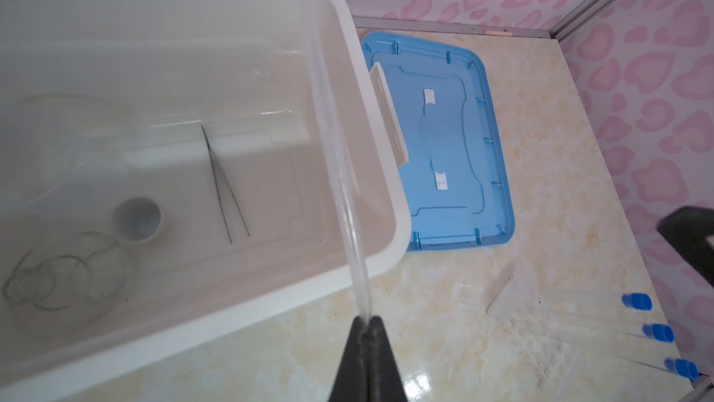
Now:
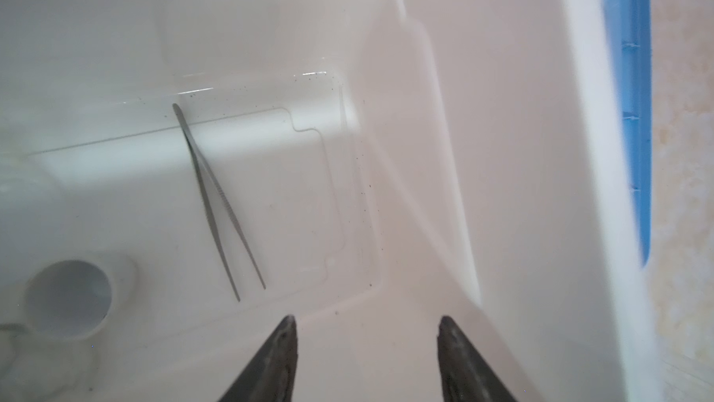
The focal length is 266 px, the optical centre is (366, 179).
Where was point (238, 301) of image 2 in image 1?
[231, 244]
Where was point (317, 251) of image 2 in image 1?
[284, 215]
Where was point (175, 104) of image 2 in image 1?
[202, 126]
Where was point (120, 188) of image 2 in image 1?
[165, 172]
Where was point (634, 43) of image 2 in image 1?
[483, 98]
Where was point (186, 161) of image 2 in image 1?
[206, 158]
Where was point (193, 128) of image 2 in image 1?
[211, 140]
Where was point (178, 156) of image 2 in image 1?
[201, 155]
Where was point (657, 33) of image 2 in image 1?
[500, 94]
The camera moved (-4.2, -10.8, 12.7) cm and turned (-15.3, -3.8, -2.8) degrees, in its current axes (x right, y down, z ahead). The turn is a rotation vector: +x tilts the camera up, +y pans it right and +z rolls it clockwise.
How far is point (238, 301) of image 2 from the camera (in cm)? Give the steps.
Same point in image 1: (231, 244)
Lens distortion: small, but non-square pixels can throw off triangulation
Depth ≈ 20.2 cm
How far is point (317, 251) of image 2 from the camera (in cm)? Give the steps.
Same point in image 1: (284, 215)
Lens distortion: small
With the camera's turn undone = (284, 215) rotated by (15.3, 3.8, 2.8) degrees = (303, 140)
Disparity in y = 140 - 251 = -111 px
Pixels from centre = 140 - 179 = -39 px
Depth = (focal length * move down - pixels from centre * move ahead) / disparity = (266 * (-10.8) - (-39) * 12.7) / (-111) = (-2872.8 - (-495.3)) / (-111) = -2377.5 / (-111) = 21.4 cm
